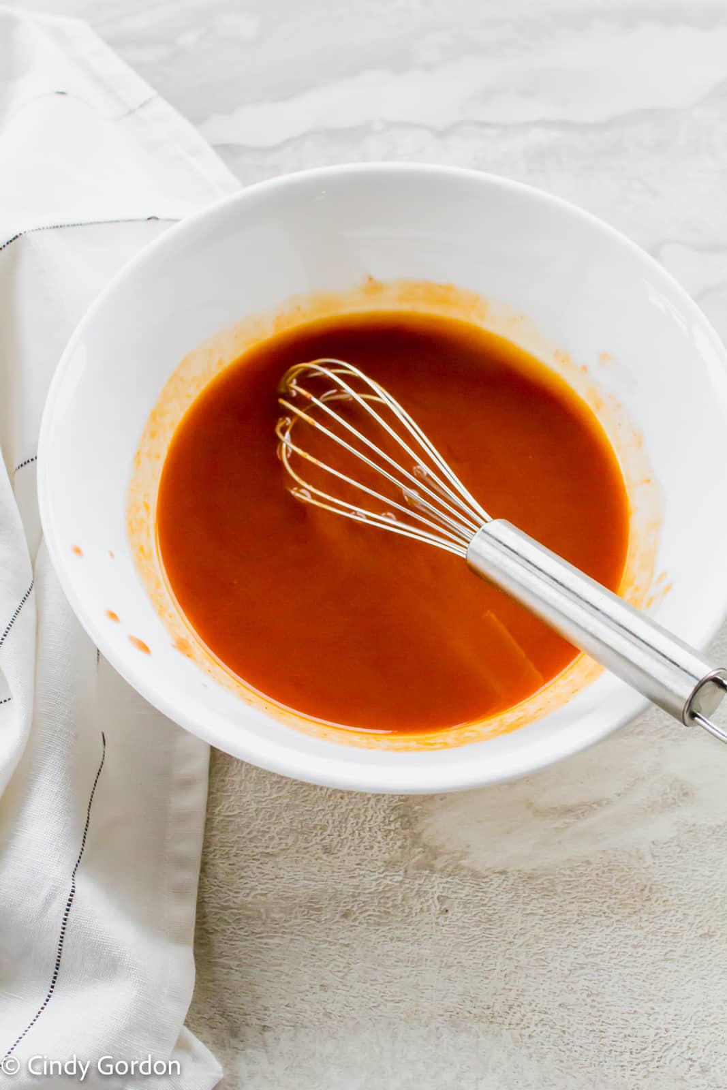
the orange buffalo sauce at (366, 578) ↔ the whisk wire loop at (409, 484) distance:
4.4 cm
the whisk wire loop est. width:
4.4 cm
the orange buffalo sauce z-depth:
53.3 cm
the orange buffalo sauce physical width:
15.9 cm
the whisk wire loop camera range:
55.7 cm
